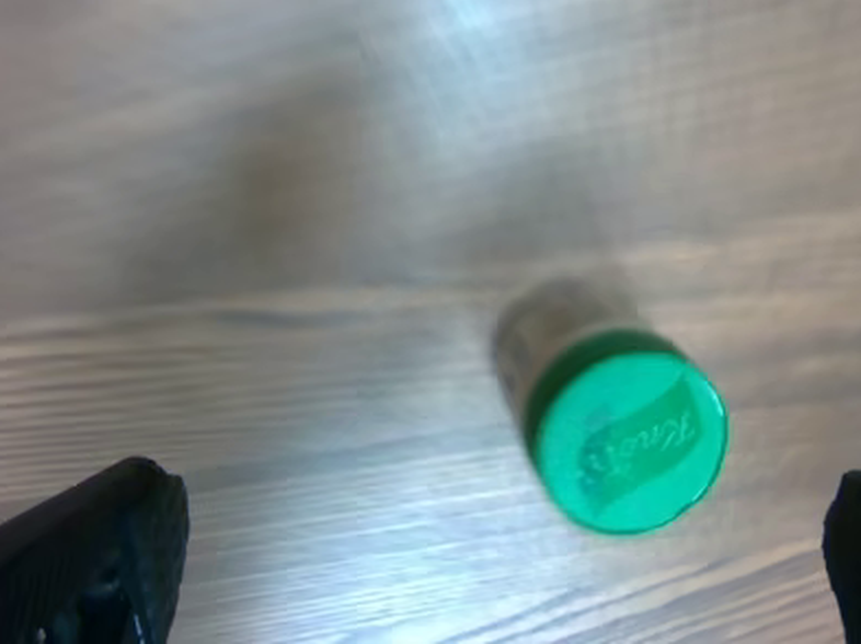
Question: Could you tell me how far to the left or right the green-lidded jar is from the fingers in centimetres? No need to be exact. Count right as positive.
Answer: 4

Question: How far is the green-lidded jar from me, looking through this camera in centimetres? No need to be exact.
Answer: 22

